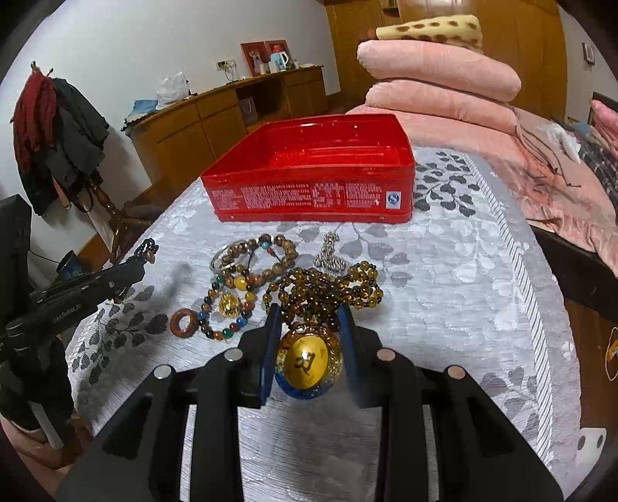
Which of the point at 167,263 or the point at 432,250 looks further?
the point at 167,263

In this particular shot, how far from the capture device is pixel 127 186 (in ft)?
4.588

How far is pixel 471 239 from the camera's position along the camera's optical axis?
20.4 cm

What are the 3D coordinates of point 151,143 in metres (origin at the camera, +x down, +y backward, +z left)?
(-0.712, -1.165, 1.033)

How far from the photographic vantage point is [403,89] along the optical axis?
0.683 m

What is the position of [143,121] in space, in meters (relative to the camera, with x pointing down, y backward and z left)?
(-0.798, -1.010, 1.011)

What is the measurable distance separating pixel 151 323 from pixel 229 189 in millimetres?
171

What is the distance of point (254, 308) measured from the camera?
7.62 inches

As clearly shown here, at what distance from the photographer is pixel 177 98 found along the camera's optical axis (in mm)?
1191

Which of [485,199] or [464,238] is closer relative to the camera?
[464,238]

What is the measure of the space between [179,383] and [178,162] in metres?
1.658

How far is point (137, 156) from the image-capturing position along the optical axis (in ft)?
4.554

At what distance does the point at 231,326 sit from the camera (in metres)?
0.177

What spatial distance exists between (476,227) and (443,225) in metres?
0.041

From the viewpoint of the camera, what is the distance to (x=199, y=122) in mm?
1336

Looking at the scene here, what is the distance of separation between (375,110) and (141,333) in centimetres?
96.9

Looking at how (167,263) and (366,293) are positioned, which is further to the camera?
(167,263)
